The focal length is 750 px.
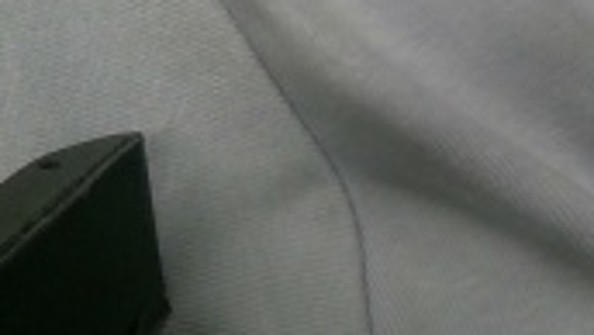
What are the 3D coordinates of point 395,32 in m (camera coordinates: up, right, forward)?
(0.018, 0.013, 0.097)

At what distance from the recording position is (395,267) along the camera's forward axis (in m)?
0.091

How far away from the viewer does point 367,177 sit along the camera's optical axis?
9.6 cm

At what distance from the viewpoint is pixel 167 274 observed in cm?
9.4

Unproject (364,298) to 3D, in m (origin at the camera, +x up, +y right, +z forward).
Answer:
(-0.016, 0.008, 0.090)

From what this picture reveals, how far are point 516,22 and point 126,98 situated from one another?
0.051 m

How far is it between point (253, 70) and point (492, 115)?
0.031 meters

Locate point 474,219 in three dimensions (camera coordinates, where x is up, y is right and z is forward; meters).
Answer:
(-0.006, 0.022, 0.091)

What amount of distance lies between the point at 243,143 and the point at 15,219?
31mm

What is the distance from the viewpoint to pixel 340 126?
9.6 centimetres

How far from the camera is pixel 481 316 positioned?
0.088 m

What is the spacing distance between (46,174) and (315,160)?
0.031m

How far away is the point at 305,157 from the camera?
9.7 centimetres

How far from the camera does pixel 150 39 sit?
0.338 feet

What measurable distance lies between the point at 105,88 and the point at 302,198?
29mm

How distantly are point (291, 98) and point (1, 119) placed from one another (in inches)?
1.42

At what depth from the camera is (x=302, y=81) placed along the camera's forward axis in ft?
0.320

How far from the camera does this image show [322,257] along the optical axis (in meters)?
0.093
